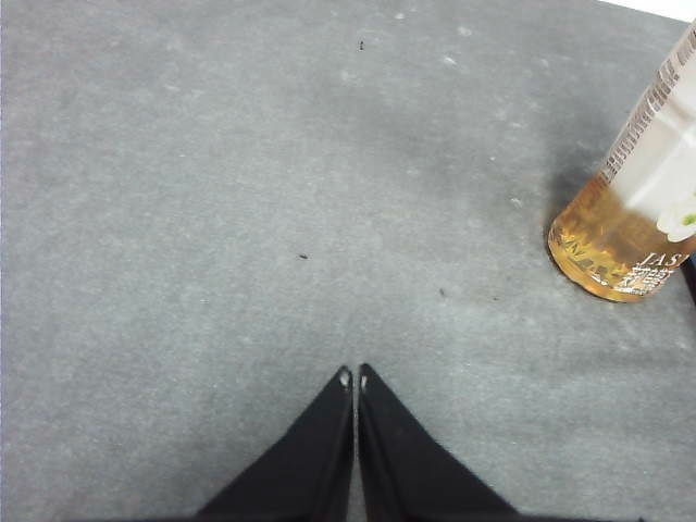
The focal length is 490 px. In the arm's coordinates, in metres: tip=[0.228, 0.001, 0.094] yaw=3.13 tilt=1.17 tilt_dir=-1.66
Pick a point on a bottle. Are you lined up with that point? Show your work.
Bottle: at (622, 236)
Spot straight below the gripper: (322, 497)
Error right in the picture ≈ 0.135 m
Error up in the picture ≈ 0.112 m
Picture right, in the arm's axes = (cos(yaw), sin(yaw)) = (cos(3.13), sin(3.13)) = (-1.000, 0.012)
Picture up, in the arm's axes = (-sin(yaw), cos(yaw)) = (-0.012, -1.000)
Move = error right × picture right + error up × picture up = 0.135 × (-1.000, 0.012) + 0.112 × (-0.012, -1.000) = (-0.136, -0.110) m
Target = tip + move = (0.228, 0.001) + (-0.136, -0.110) = (0.092, -0.109) m
Distance to move = √((-0.136)² + (-0.110)²) = 0.175 m
Lined up (within 0.02 m)? 0.175 ≥ 0.02, so no
